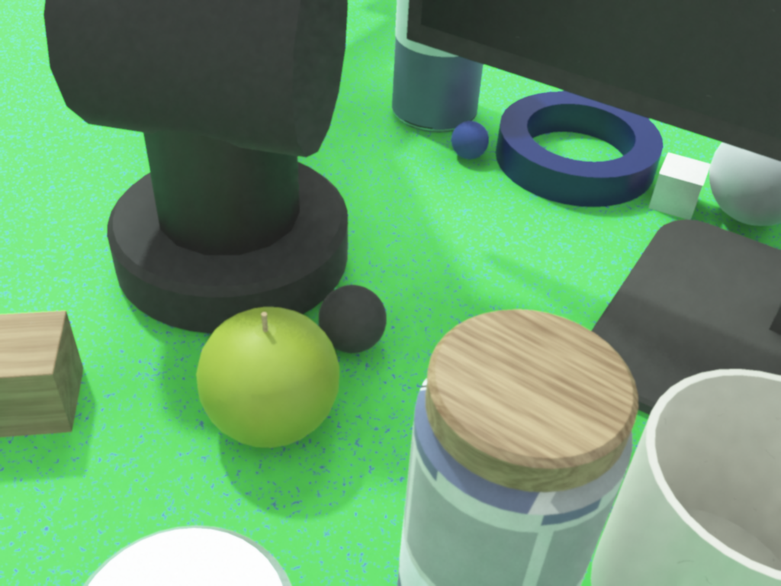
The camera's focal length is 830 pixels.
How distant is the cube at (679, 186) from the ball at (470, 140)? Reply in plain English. Around 14.2cm, point to point.
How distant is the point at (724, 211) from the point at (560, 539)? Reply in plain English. Around 36.7cm, point to point.
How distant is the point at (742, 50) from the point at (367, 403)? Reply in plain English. Around 24.3cm, point to point.
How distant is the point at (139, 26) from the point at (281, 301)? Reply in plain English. Around 15.7cm, point to point.
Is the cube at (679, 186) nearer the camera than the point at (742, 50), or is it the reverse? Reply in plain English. The point at (742, 50), I think.
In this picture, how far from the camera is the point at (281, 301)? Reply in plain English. About 44.7cm from the camera.
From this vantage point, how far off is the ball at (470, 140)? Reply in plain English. The camera is 57.6cm from the ball at (470, 140).
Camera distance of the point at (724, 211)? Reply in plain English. That's 54.5cm.
